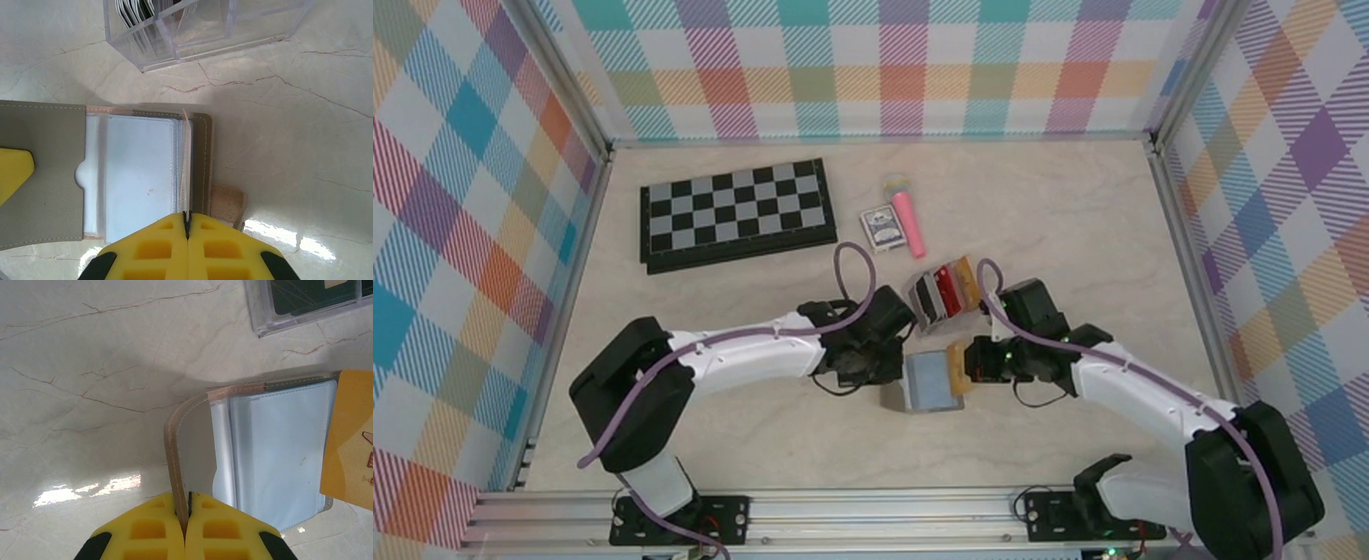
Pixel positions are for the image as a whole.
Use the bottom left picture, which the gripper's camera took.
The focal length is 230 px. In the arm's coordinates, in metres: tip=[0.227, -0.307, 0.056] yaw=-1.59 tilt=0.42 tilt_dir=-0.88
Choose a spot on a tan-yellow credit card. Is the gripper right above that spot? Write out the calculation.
Tan-yellow credit card: at (349, 442)
Where the gripper would land: (162, 471)
Offset right in the picture ≈ 0.113 m
Offset up in the picture ≈ 0.012 m
Picture right, in the arm's axes = (cos(yaw), sin(yaw)) = (cos(-1.59), sin(-1.59)) = (-0.019, -1.000)
Picture up, in the arm's axes = (-sin(yaw), cos(yaw)) = (1.000, -0.019)
Move = offset right × picture right + offset up × picture up = 0.113 × (-0.019, -1.000) + 0.012 × (1.000, -0.019) = (0.010, -0.113) m
Target = tip + move = (0.227, -0.307) + (0.010, -0.113) = (0.237, -0.420) m
Length of the move = √(0.010² + (-0.113)²) = 0.113 m
Lined up (within 0.02 m)? 0.113 ≥ 0.02, so no
